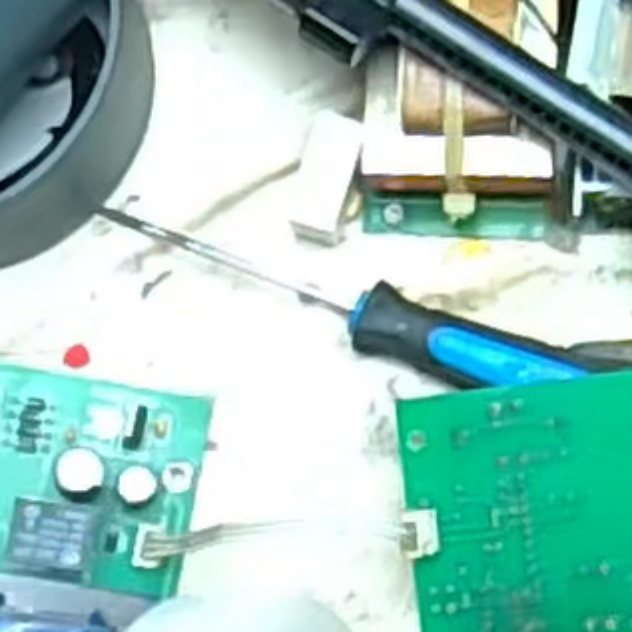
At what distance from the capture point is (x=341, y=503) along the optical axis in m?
0.347

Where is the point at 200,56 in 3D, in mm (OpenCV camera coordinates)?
(-31, -71, 381)

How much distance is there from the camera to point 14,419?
1.137 feet

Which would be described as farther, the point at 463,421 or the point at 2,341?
the point at 2,341

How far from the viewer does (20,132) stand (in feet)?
1.163

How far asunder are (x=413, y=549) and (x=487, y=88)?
110mm

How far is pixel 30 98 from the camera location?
0.362 m

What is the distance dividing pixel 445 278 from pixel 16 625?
0.133 meters

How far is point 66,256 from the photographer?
0.368 metres

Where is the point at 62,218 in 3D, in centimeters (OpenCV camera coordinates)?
(-6.6, -2.6, 36.9)

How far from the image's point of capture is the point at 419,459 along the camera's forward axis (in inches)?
12.88

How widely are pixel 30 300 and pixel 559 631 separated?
16.1cm

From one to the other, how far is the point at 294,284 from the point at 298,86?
0.056m

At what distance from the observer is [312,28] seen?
0.317 m

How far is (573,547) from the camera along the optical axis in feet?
1.020

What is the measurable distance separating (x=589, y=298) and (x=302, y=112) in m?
0.094

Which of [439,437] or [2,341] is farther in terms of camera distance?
[2,341]

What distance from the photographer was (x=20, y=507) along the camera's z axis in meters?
0.329

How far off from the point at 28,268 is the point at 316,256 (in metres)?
0.076

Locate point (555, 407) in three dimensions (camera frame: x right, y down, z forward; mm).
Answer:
(55, 21, 312)
